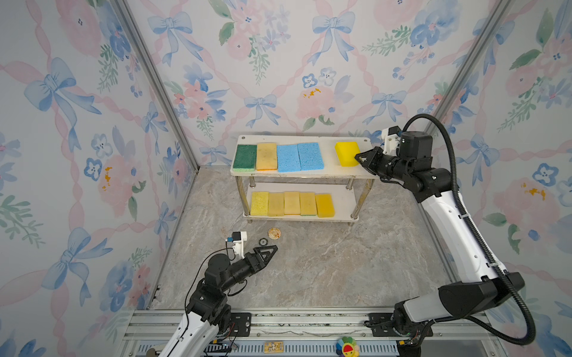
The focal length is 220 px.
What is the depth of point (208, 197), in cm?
110.0
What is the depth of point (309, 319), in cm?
77.2
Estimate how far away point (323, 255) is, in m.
0.92
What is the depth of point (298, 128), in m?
1.09
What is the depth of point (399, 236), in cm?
97.4
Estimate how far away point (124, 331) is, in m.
0.74
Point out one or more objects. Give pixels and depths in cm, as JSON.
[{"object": "yellow orange-backed sponge", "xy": [292, 207], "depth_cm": 96.3}, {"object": "pale yellow centre sponge", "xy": [276, 200], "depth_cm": 99.1}, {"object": "bright yellow cellulose sponge", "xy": [260, 205], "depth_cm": 97.6}, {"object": "green scouring sponge", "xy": [245, 156], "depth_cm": 74.9}, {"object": "yellow green-backed sponge", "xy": [307, 199], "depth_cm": 98.9}, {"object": "yellow sponge near shelf", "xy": [325, 208], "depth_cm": 96.3}]
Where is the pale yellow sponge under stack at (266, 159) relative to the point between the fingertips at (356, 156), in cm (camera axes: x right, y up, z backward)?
-29.4, -0.8, -2.2
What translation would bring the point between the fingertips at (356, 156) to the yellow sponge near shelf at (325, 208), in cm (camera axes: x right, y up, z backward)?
-6.0, -18.9, -24.2
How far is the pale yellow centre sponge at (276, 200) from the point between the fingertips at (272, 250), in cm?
28.3
